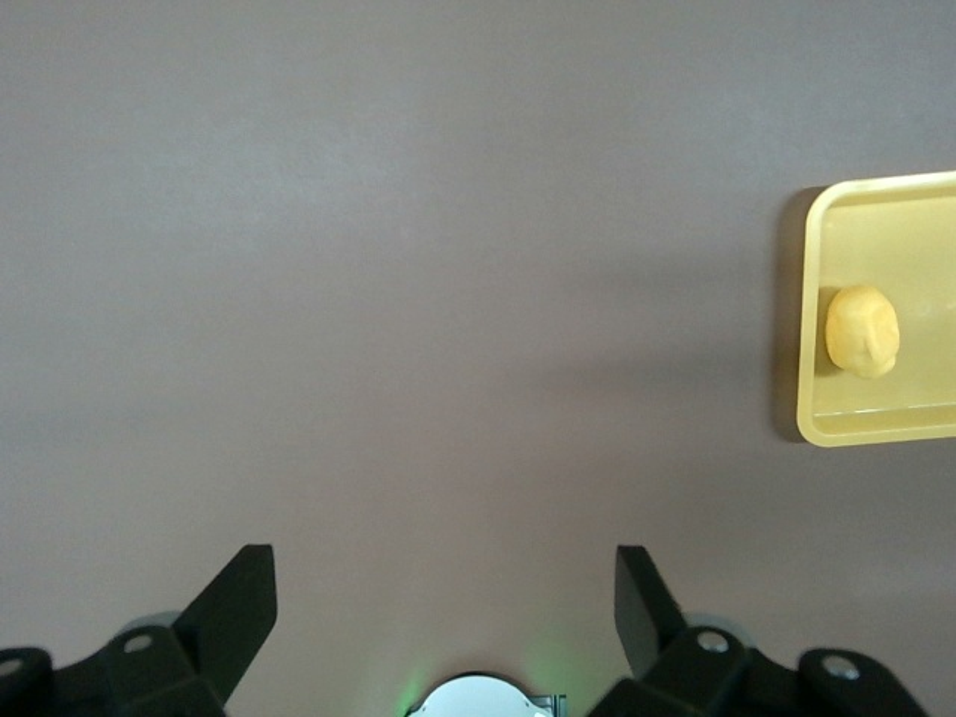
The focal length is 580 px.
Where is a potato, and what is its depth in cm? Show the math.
Location: (861, 330)
Edge pixels: (862, 286), (862, 377)
Apparent size = 377 - 286 = 91 px
Physical size ≈ 8.9 cm
Depth = focal length × physical size / apparent size = 580 × 8.9 / 91 = 56.7 cm
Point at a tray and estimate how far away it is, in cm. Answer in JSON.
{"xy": [883, 426], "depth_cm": 59.3}
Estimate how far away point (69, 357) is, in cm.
60.4
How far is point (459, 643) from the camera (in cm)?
67.8
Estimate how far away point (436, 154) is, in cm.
54.9
